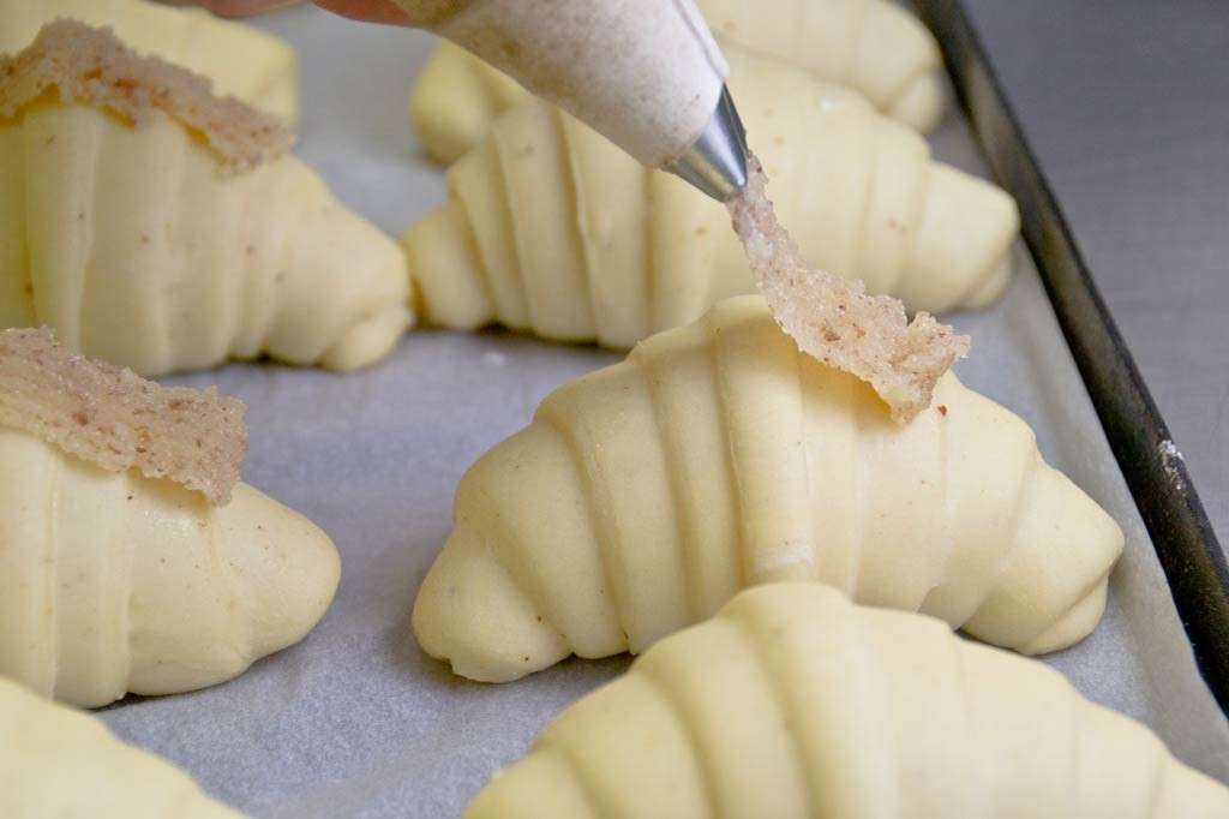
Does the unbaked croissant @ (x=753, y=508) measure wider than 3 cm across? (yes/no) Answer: Yes
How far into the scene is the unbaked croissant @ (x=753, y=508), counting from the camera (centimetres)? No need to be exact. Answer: 45 cm
